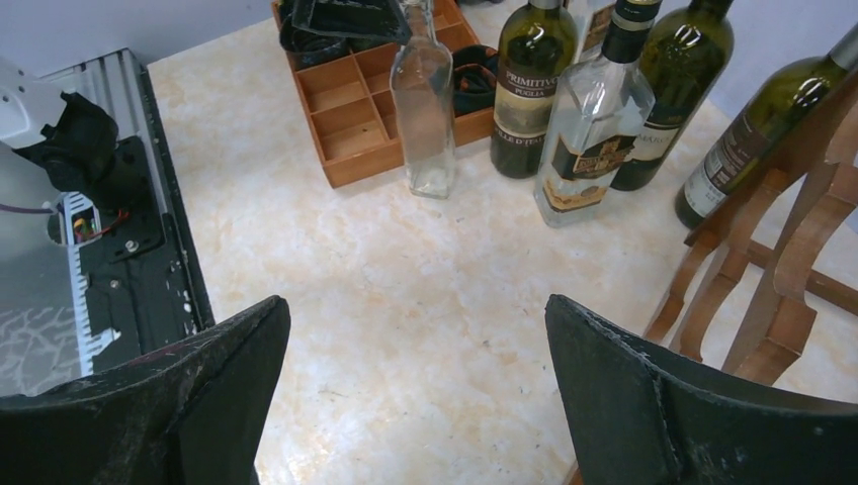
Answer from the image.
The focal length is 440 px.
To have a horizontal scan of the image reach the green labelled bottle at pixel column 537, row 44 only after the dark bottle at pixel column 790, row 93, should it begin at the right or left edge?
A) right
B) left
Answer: A)
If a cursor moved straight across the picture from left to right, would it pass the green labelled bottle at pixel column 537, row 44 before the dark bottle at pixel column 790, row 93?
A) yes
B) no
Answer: A)
